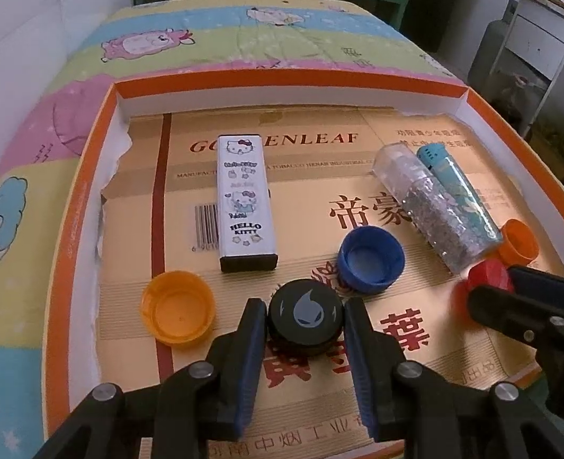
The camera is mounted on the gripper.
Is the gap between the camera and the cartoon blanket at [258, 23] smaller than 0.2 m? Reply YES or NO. NO
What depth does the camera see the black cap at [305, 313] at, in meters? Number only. 0.12
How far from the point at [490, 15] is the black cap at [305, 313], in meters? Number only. 2.27
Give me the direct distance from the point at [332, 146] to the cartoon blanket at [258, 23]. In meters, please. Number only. 0.29
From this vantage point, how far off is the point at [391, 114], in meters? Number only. 0.24
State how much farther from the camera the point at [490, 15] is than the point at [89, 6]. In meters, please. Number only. 1.03
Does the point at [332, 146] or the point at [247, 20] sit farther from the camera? point at [247, 20]
